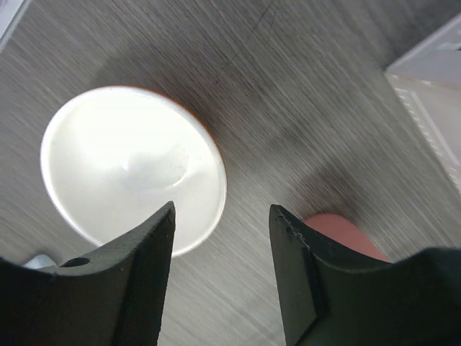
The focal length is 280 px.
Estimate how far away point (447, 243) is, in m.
0.23
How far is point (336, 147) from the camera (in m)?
0.21
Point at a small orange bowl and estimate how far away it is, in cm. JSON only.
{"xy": [133, 166], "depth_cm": 21.2}
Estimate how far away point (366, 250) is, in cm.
19.9
